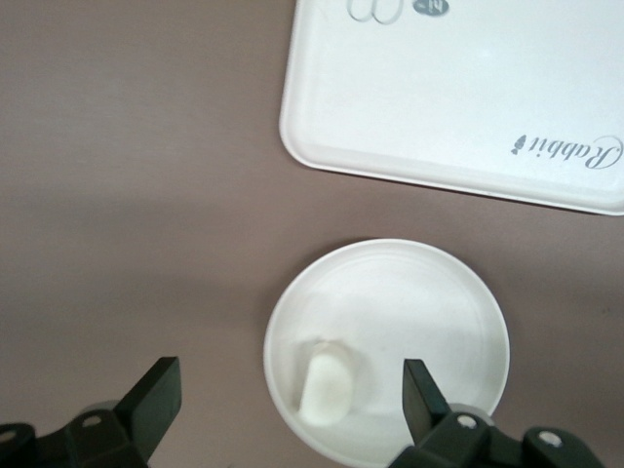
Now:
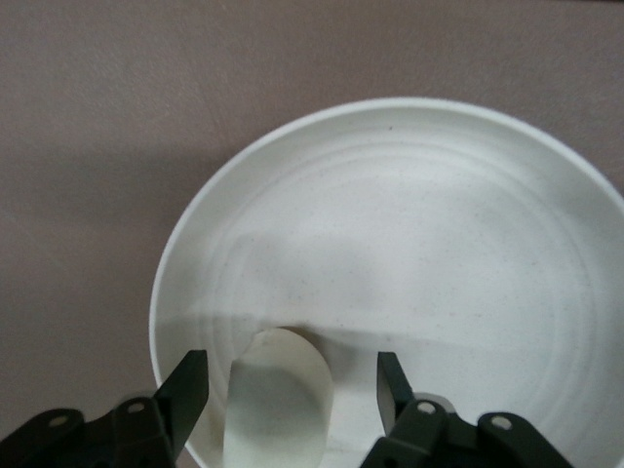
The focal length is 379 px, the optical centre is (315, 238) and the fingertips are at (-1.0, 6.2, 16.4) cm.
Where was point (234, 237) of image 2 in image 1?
[308, 293]
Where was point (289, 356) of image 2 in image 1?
[336, 355]
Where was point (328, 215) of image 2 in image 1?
[355, 285]
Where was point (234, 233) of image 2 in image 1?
[308, 291]
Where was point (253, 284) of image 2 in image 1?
[315, 317]
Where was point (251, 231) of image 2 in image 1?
[317, 291]
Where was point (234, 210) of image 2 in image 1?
[311, 281]
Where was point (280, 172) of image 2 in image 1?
[335, 264]
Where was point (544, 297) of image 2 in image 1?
[459, 328]
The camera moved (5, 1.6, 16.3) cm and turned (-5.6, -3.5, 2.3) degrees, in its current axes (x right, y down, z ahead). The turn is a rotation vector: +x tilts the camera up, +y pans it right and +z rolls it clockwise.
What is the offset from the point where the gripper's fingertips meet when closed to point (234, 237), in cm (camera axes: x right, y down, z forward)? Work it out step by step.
Same point in image 1: (308, 293)
Lens distortion: small
Without the rotation = (308, 293) rotated by (5.6, 3.5, -2.3) degrees = (333, 255)
Shift in x = 333 - 234 = 99 px
Pixels from centre = 333 - 315 = 18 px
Depth = (focal length * move right - pixels from centre * move ahead) / shift = (379 * 5 - 18 * 16.3) / 99 = (1895 - 293.4) / 99 = 1601.6 / 99 = 16.2 cm
Right of the camera = (x - centre x) * depth / focal length = (234 - 315) * 16.2 / 379 = -3.5 cm
Down from the camera = (y - centre y) * depth / focal length = (237 - 238) * 16.2 / 379 = 0.0 cm
From the fingertips = (right, down, depth) - fingertips = (-3.5, 0.0, 16.2) - (-1.0, 6.2, 16.4) = (-2.5, -6.2, -0.2) cm
Is that point where the fingertips would close? no
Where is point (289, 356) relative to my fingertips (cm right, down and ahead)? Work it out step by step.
Same point in image 1: (336, 355)
Lens distortion: small
Without the rotation = (336, 355) rotated by (5.6, 3.5, -2.3) degrees = (362, 315)
Shift in x = 362 - 289 = 73 px
Pixels from centre = 362 - 315 = 47 px
Depth = (focal length * move right - pixels from centre * move ahead) / shift = (379 * 5 - 47 * 16.3) / 73 = (1895 - 766.1) / 73 = 1128.9 / 73 = 15.5 cm
Right of the camera = (x - centre x) * depth / focal length = (289 - 315) * 15.5 / 379 = -1.1 cm
Down from the camera = (y - centre y) * depth / focal length = (356 - 238) * 15.5 / 379 = 4.8 cm
From the fingertips = (right, down, depth) - fingertips = (-1.1, 4.8, 15.5) - (-1.0, 6.2, 16.4) = (-0.1, -1.4, -0.9) cm
Is that point where the fingertips would close? maybe
